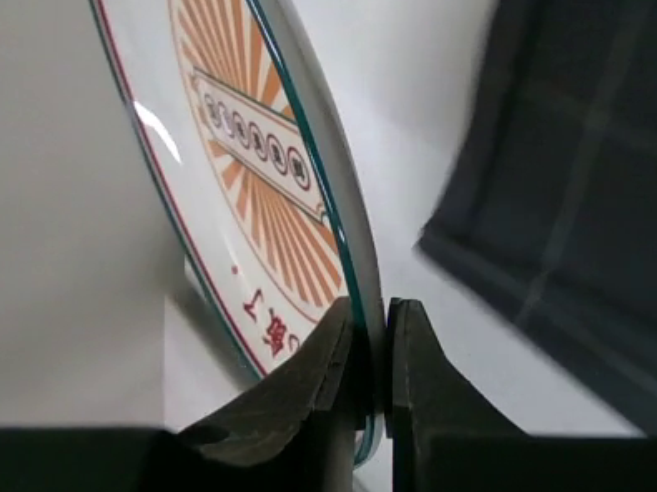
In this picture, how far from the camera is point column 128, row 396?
The camera is 0.736 m from point column 128, row 396.
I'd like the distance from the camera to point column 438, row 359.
Around 0.104 m.
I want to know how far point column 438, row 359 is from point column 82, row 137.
I'd say 0.528 m.
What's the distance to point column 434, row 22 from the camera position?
About 0.308 m from the camera.
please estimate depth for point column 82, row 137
0.571 m from the camera.
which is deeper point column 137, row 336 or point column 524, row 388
I think point column 137, row 336.
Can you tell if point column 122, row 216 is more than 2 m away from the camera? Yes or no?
No
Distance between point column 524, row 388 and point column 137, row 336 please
About 0.492 m, straight-line.
